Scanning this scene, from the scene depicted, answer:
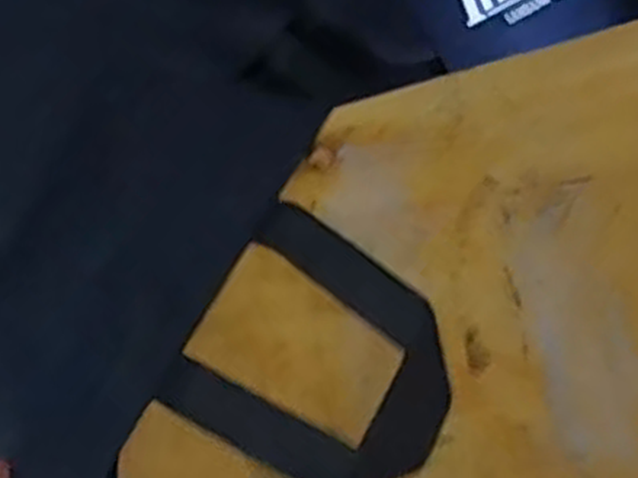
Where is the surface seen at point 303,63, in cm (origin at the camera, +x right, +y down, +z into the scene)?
(-1.4, -14.2, 71.5)

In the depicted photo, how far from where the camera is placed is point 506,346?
463 mm

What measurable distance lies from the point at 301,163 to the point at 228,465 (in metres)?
0.186

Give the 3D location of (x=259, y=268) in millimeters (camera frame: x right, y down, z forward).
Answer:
(-36, 16, 523)

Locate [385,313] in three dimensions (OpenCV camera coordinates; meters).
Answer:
(0.035, 0.039, 0.490)

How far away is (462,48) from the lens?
74.6 centimetres

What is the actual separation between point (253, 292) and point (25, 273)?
0.508 feet

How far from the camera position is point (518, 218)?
50.3cm

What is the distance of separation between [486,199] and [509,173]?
0.023 meters

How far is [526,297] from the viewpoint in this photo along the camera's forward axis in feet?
1.557

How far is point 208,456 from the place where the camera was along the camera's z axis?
47.5 centimetres

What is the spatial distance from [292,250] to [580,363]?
0.550ft

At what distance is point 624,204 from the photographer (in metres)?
0.490

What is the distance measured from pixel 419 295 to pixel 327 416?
3.18 inches

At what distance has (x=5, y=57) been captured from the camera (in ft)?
2.335

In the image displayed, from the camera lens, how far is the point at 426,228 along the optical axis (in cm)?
50.7

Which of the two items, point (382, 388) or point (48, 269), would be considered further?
point (48, 269)

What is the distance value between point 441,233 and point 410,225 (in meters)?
0.018

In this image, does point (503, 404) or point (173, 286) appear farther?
point (173, 286)

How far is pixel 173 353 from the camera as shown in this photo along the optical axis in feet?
1.664

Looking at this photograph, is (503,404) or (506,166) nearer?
(503,404)
